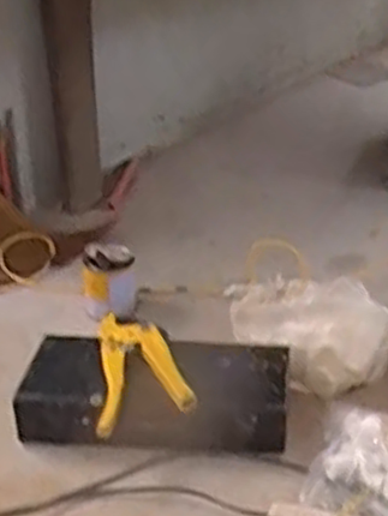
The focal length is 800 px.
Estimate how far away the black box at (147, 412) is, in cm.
110.8
